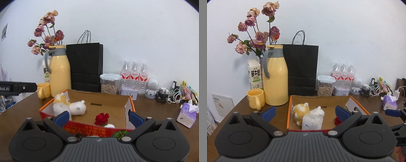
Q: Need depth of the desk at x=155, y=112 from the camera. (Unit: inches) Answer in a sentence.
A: In this image, the depth of the desk at x=155, y=112 is roughly 16.5 inches.
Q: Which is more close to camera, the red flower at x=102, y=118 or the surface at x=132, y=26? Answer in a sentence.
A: Of the red flower at x=102, y=118 and the surface at x=132, y=26, the shallower in depth is the red flower at x=102, y=118.
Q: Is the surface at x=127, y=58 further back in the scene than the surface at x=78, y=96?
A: Yes.
